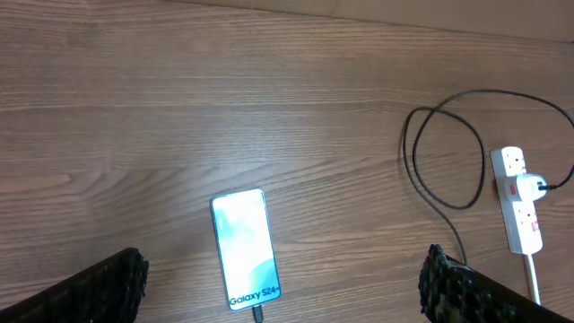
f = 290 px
Input: Guess how far the phone at (238,209) is from the lens.
Output: about 16 inches
Input: L/R offset to the phone at (238,209) from the tips?
Output: left: 3 inches
